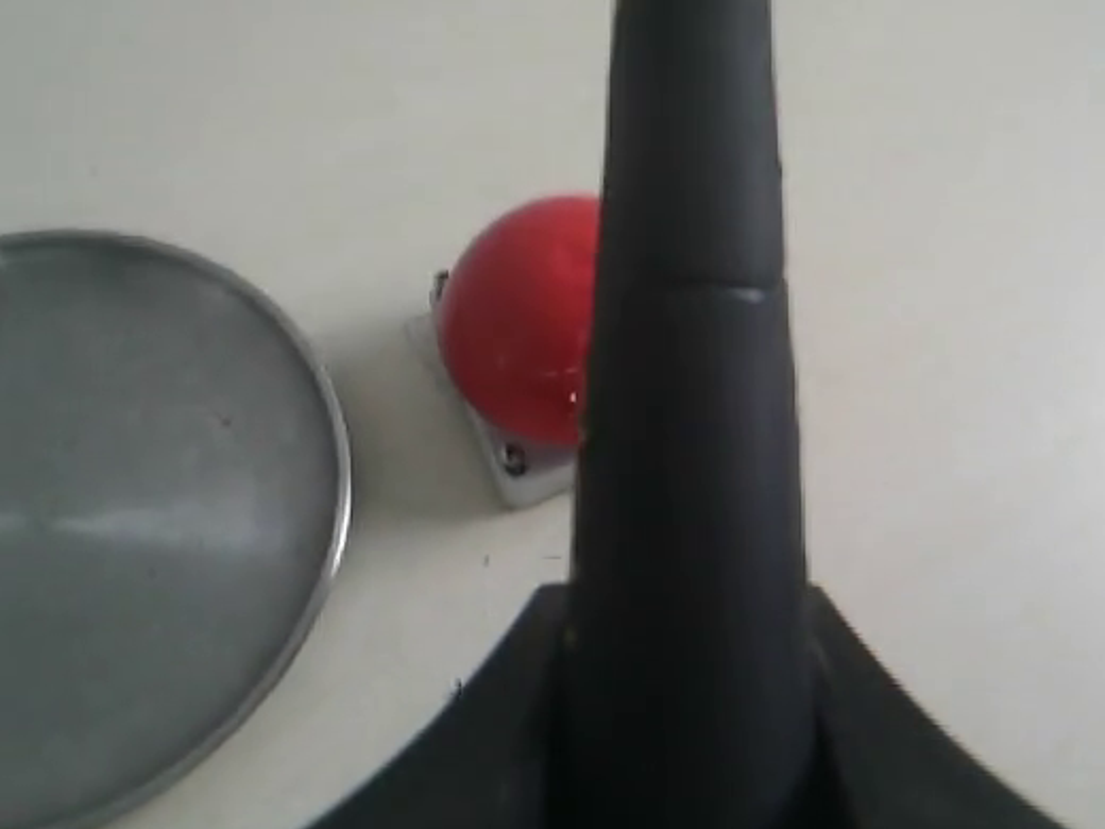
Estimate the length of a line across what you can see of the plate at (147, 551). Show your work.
Real span ≈ 17.9 cm
Edge pixels: (175, 247), (175, 781)
Apparent span = 781 - 247 = 534 px
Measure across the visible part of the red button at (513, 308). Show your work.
Real span ≈ 7.1 cm
Edge pixels: (503, 427), (523, 207)
Apparent span = √((523 - 503)² + (427 - 207)²) = 221 px
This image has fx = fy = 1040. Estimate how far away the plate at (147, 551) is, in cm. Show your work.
Depth = focal length × real span / apparent span = 1040 × 17.9 / 534 = 34.9 cm
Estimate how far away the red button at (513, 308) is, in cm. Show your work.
Depth = focal length × real span / apparent span = 1040 × 7.1 / 221 = 33.4 cm
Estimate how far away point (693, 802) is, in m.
0.075
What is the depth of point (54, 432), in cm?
35.6
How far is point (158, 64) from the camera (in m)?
0.427
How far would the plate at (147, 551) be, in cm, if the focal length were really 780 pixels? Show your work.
Depth = focal length × real span / apparent span = 780 × 17.9 / 534 = 26.1 cm
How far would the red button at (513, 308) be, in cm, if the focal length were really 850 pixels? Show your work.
Depth = focal length × real span / apparent span = 850 × 7.1 / 221 = 27.3 cm
